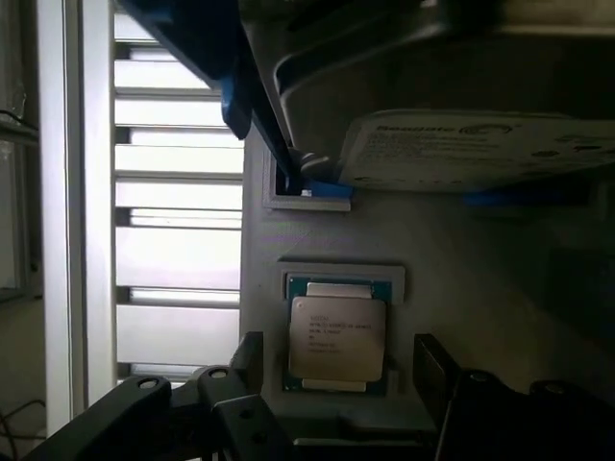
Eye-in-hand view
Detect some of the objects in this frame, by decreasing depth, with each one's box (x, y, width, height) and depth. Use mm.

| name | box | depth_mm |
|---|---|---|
| silver computer processor | [288, 297, 98, 85] | 167 |
| silver hard drive | [242, 0, 373, 192] | 48 |
| blue plastic bracket | [120, 0, 183, 195] | 38 |

